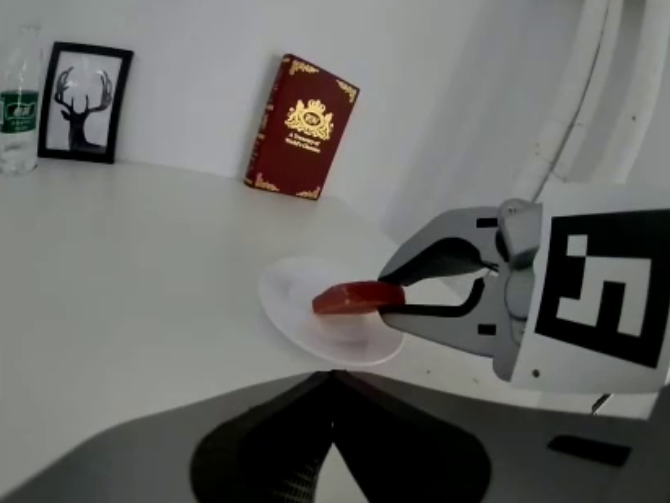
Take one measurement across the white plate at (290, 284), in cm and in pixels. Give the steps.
True size ≈ 15.1 cm
Edge pixels: (261, 276), (400, 346)
Size in pixels = √((400 - 261)² + (346 - 276)²) = 156 px
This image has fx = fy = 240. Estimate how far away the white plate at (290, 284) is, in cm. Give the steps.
Distance from the camera = focal length × true size / size in pixels = 240 × 15.1 / 156 = 23.2 cm
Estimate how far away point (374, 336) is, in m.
0.226
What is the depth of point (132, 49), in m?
0.296
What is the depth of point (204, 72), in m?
0.379
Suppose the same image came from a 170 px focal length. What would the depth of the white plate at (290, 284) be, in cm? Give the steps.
Distance from the camera = focal length × true size / size in pixels = 170 × 15.1 / 156 = 16.5 cm
